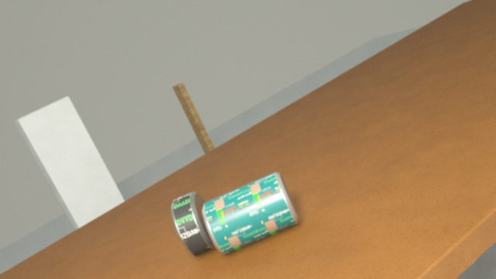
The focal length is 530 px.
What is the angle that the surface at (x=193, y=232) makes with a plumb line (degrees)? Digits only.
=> 5
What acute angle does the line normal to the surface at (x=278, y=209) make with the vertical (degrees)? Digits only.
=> 85
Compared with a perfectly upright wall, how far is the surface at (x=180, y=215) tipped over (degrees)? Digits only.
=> 43
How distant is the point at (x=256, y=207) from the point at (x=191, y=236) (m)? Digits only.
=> 0.10
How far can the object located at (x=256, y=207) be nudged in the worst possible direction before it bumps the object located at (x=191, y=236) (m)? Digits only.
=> 0.01
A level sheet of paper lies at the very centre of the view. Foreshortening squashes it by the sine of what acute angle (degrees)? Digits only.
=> 12
